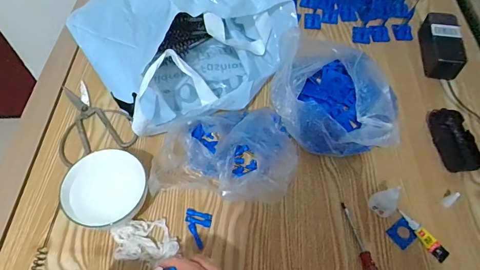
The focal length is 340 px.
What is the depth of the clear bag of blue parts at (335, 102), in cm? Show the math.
Endpoints: (271, 98), (397, 98)
Actual span ≈ 20.7 cm
Apparent span = 397 − 271 = 126 px
Depth = focal length × actual span ÷ apparent span = 340 × 20.7 ÷ 126 = 55.9 cm
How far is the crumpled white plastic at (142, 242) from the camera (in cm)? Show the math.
Endpoints: (114, 251), (180, 247)
Actual span ≈ 9.1 cm
Apparent span = √((180 − 114)² + (251 − 247)²) = 66 px
Depth = focal length × actual span ÷ apparent span = 340 × 9.1 ÷ 66 = 46.9 cm
